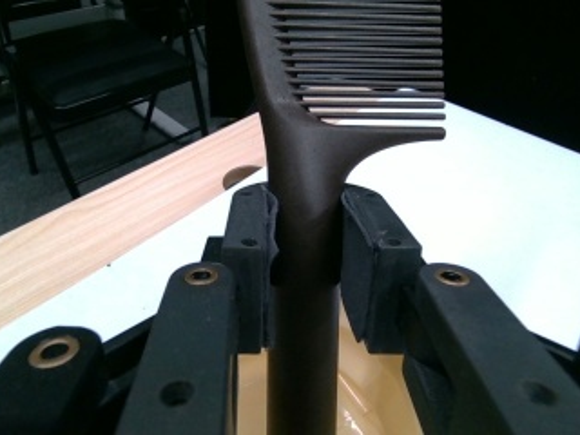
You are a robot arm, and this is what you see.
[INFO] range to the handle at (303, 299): 10.3 cm
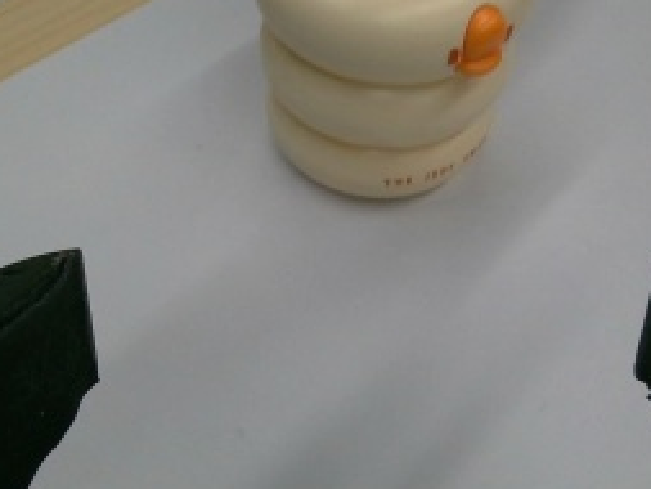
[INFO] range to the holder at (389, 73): 18.5 cm
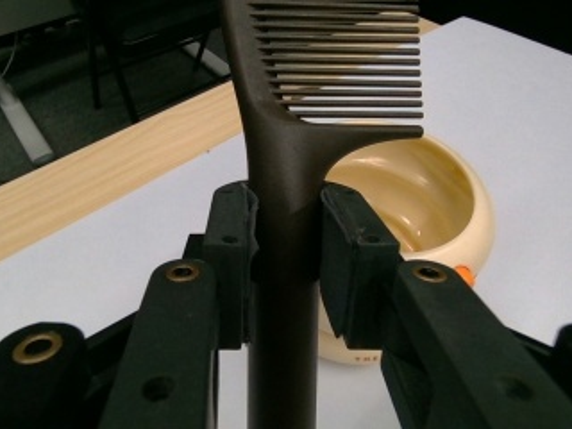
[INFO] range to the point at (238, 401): 20.4 cm
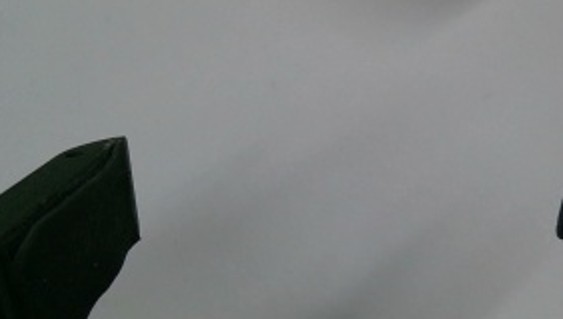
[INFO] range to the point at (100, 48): 23.6 cm
